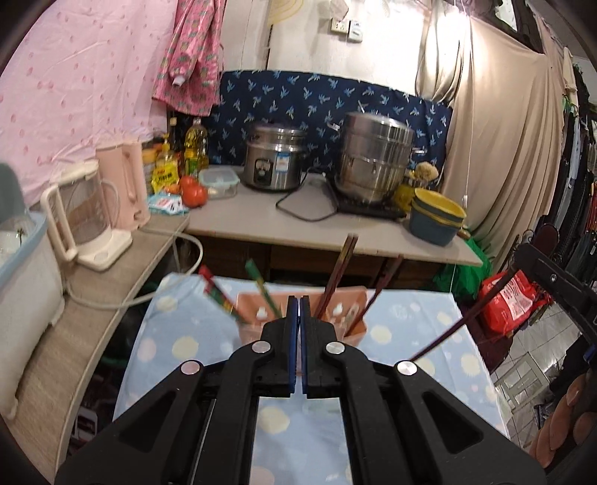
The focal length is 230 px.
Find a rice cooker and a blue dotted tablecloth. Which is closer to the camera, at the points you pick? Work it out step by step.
Rice cooker: at (274, 159), depth ≈ 80.4 cm
Blue dotted tablecloth: at (179, 343), depth ≈ 35.1 cm
Depths: 35.1 < 80.4
Closer to the camera: blue dotted tablecloth
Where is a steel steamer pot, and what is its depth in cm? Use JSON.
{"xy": [375, 157], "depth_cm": 70.8}
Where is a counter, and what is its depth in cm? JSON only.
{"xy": [261, 220], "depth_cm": 70.3}
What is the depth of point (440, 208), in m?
0.650
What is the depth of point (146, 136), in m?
0.767
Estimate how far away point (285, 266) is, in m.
0.819
